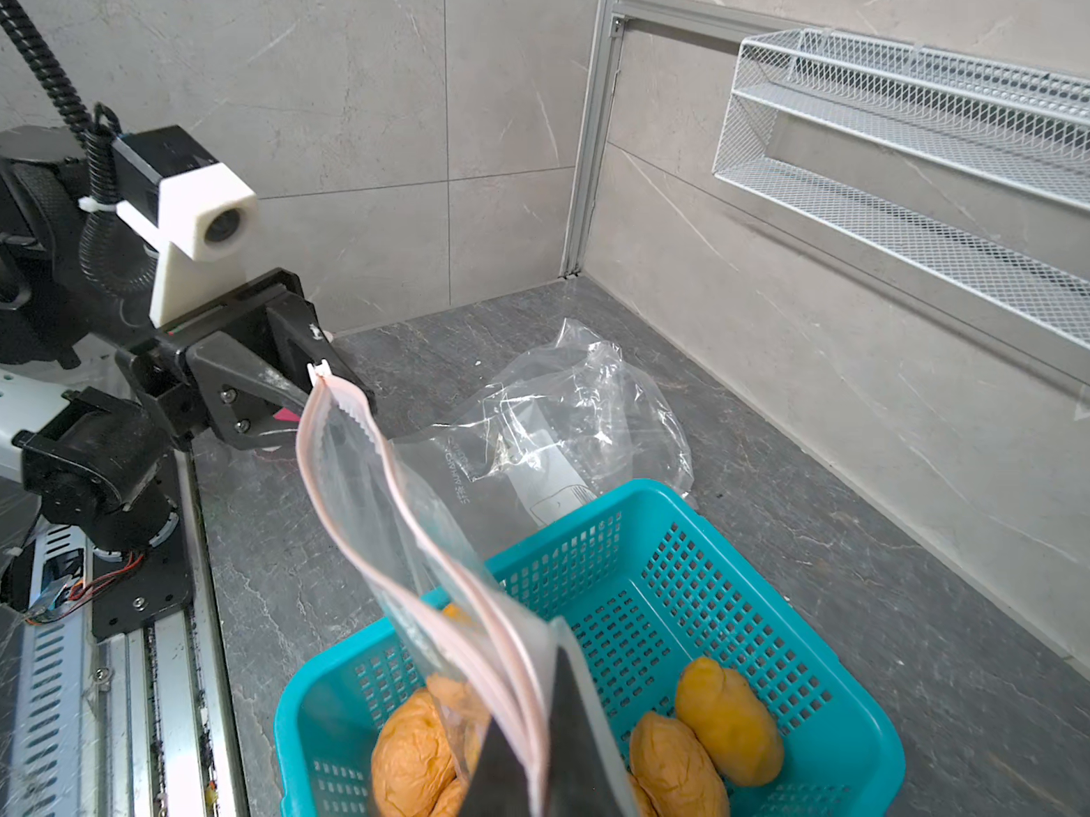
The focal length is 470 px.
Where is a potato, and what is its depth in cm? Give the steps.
Position in the image: (718, 705)
Edge pixels: (702, 744), (759, 700)
Apparent span = sqrt((759 - 702)^2 + (744 - 700)^2) = 72 px
True span: about 5.4 cm
Distance = focal length * true span / apparent span = 470 * 5.4 / 72 = 35.2 cm
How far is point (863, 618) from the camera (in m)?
0.49
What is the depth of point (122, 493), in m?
0.38
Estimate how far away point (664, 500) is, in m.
0.44
